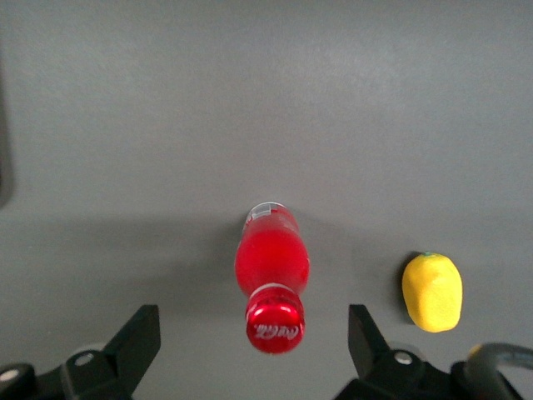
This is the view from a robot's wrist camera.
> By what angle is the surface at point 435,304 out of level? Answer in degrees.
8 degrees.
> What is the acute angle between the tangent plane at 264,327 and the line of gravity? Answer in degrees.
87 degrees.
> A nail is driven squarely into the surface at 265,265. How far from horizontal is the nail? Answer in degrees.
18 degrees.
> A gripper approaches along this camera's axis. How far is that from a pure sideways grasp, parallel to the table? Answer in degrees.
80 degrees.
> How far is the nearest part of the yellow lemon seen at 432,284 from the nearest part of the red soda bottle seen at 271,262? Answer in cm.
13 cm.
